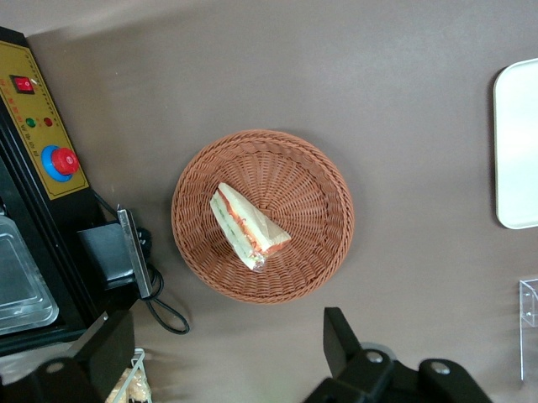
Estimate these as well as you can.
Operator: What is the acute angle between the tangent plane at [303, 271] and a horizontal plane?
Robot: 52 deg
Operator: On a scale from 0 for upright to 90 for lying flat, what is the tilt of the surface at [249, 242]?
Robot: 42 deg
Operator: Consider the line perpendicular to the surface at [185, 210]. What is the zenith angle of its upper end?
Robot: 59 deg
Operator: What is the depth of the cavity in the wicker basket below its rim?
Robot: 42 mm
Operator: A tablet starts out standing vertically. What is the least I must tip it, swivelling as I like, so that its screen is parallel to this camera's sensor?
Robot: 74 deg
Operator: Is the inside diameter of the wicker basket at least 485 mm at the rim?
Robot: no
